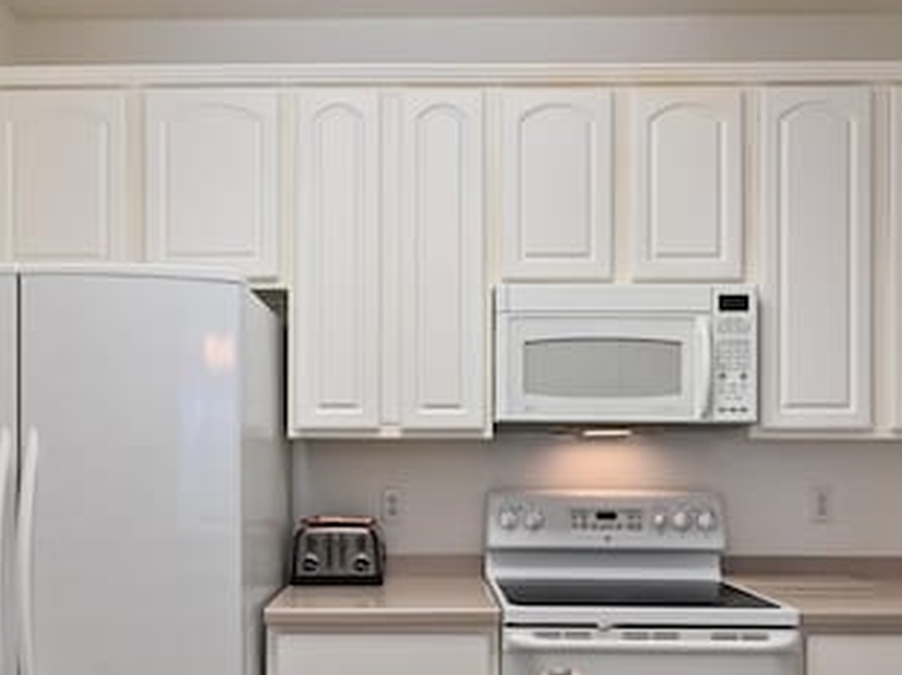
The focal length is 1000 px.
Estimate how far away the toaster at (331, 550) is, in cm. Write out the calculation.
Endpoints: (291, 551), (385, 551)
True span ≈ 27.9 cm
Span in pixels = 385 − 291 = 94 px
Distance = focal length × true span ÷ span in pixels = 1000 × 27.9 ÷ 94 = 296.8 cm
